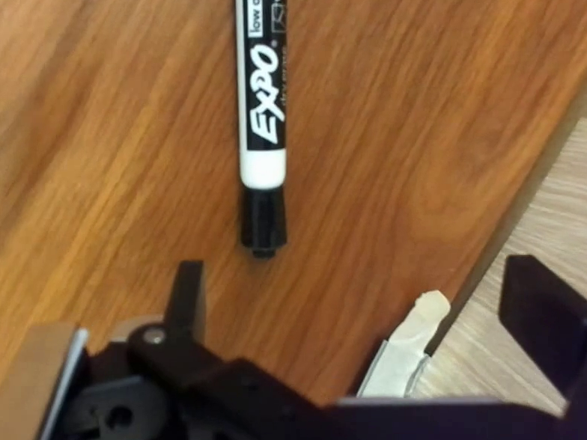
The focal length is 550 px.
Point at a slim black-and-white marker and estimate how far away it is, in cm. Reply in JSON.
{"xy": [262, 226], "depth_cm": 19.8}
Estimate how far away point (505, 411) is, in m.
0.10
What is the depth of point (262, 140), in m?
0.19
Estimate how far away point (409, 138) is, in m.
0.22
